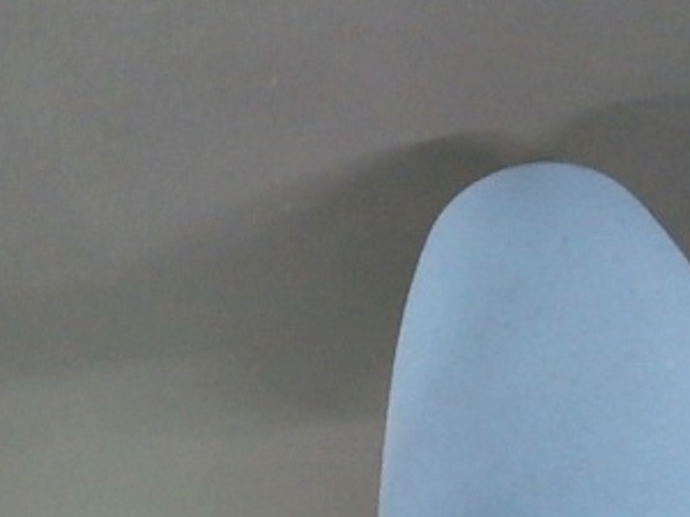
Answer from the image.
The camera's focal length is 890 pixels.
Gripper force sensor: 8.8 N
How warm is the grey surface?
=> Can't tell from a photo.
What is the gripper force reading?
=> 8.8 N
What's the depth of the point located at (x=573, y=414) in this frame, in millimeters? Number only.
=> 128
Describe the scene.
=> A smooth, light blue shape with a rounded top rises from the bottom right of the view. Behind it is a plain, dull grey surface with soft, dark shadows running across it. The image is slightly grainy, and little else can be seen.
